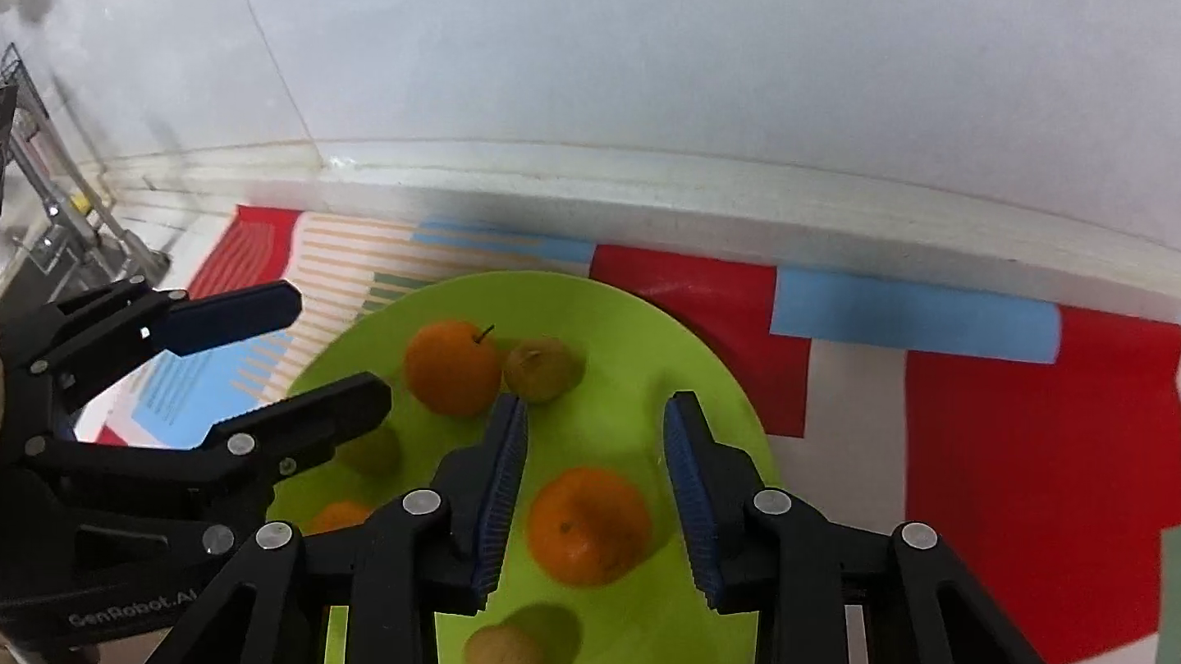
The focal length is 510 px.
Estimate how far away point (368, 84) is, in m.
0.227
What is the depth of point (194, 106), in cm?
27.6
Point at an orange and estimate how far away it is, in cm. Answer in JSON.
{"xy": [589, 523], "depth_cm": 13.7}
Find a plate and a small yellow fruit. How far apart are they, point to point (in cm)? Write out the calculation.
Plate: pixel (644, 648), depth ≈ 12.9 cm
Small yellow fruit: pixel (544, 367), depth ≈ 19.4 cm
Difference in the image plane ≈ 9.2 cm
Depth difference = 19.4 - 12.9 = 6.5 cm
Total distance = √(difference in the image plane² + depth difference²) = √(9.2² + 6.5²) = 11.3 cm
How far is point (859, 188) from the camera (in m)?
0.194
